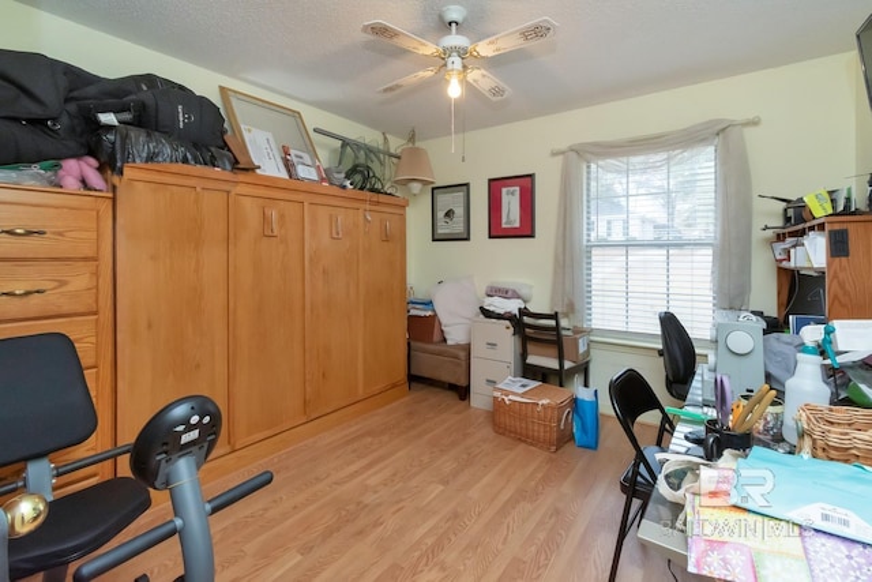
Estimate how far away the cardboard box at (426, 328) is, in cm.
392.0
